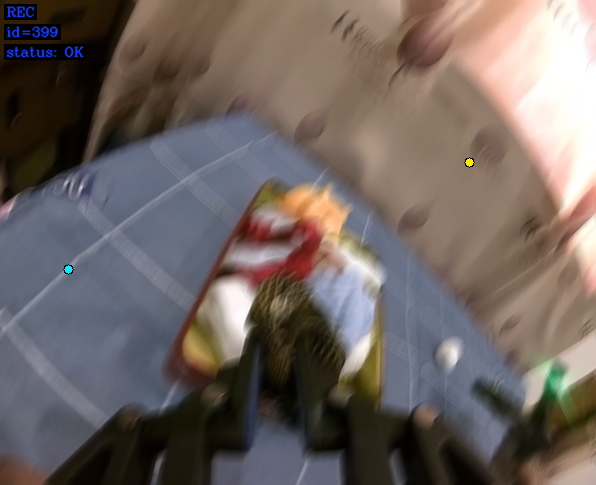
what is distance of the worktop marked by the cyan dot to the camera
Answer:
About 6.3 inches.
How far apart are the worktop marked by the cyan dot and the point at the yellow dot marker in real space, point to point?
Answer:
About 24.1 inches.
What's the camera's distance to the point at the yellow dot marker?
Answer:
About 17.7 inches.
